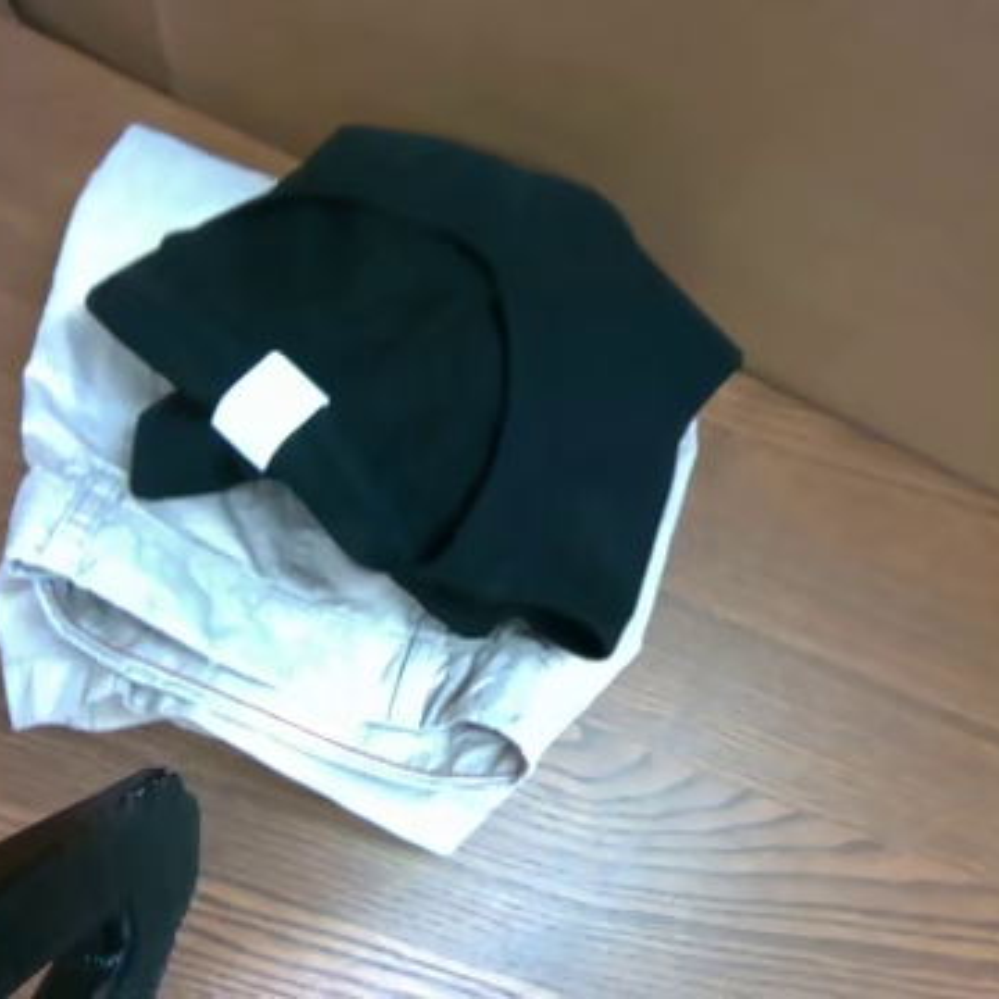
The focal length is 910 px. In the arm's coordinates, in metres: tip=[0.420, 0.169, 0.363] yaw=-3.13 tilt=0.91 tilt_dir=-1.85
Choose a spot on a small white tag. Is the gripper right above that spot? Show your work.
Small white tag: pixel (273, 406)
Spot straight below the gripper: (349, 867)
Gap right in the image ≈ -0.057 m
Gap up in the image ≈ 0.146 m
Image right, in the arm's axes = (cos(yaw), sin(yaw)) = (cos(-3.13), sin(-3.13)) = (-1.000, -0.012)
Image up, in the arm's axes = (-sin(yaw), cos(yaw)) = (0.012, -1.000)
Move = gap right × image right + gap up × image up = -0.057 × (-1.000, -0.012) + 0.146 × (0.012, -1.000) = (0.059, -0.145) m
New position = tip + move = (0.420, 0.169) + (0.059, -0.145) = (0.479, 0.024) m
Length of the move = √(0.059² + (-0.145)²) = 0.157 m
Lined up (within 0.02 m)? 0.157 ≥ 0.02, so no
